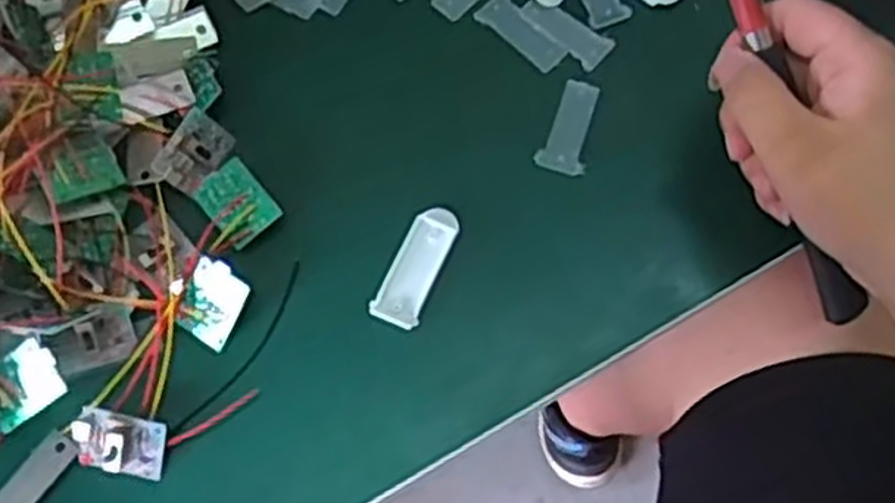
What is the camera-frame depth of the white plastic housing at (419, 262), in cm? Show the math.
Edge pixels: (441, 207), (389, 323)
True size across the line of sight ≈ 5.7 cm
Apparent size = √((441 − 389)² + (323 − 207)²) = 127 px
Focal length ≈ 980 px
Depth = focal length × true size ÷ apparent size = 980 × 5.7 ÷ 127 = 44.0 cm
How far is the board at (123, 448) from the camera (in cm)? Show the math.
Edge pixels: (69, 432), (165, 455)
True size across the line of sight ≈ 4.0 cm
Apparent size = √((165 − 69)² + (455 − 432)²) = 99 px
Depth = focal length × true size ÷ apparent size = 980 × 4.0 ÷ 99 = 39.6 cm
